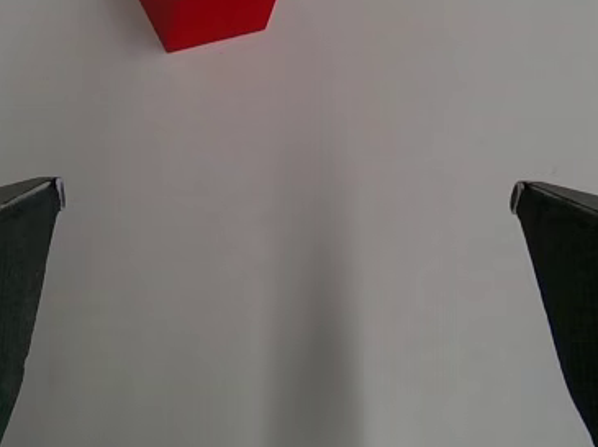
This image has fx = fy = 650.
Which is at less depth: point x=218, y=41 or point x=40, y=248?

Should be point x=40, y=248.

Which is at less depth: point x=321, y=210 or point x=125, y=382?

Should be point x=125, y=382.

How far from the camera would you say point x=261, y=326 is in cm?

Close to 14.8 cm.

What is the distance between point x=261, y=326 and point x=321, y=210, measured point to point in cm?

It's about 3.5 cm.

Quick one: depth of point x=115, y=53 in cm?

I'd estimate 16.8 cm.

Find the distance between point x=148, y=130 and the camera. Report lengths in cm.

Somewhere near 16.0 cm.

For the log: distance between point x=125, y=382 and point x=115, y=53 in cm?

Just about 8.7 cm.

